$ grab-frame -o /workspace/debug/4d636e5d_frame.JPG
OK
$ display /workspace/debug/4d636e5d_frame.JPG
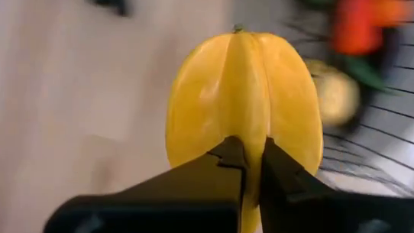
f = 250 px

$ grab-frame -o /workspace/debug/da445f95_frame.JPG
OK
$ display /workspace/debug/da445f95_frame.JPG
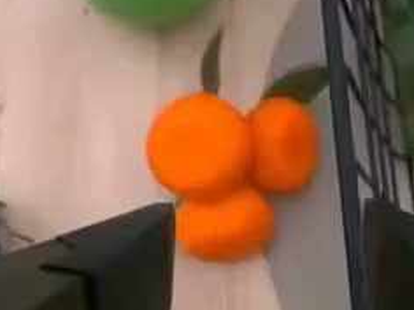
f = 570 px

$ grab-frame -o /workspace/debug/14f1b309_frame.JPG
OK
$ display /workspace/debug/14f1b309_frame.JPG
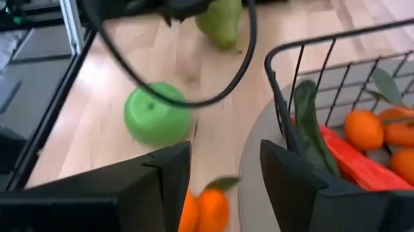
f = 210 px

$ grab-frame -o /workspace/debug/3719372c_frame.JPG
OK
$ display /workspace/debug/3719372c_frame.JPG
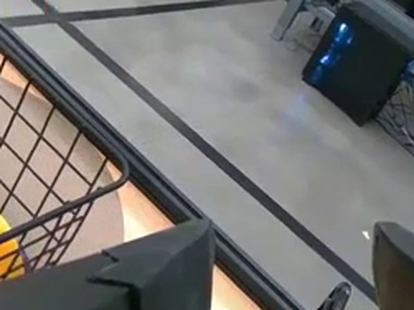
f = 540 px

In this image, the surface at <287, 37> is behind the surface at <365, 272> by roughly 127.9 cm.
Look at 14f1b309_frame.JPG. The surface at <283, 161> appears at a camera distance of 8.0 cm.
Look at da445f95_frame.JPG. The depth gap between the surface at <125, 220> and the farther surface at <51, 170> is 21.0 cm.
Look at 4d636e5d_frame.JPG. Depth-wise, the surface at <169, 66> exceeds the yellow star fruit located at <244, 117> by 16.2 cm.
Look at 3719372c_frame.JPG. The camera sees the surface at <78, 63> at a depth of 202.8 cm.
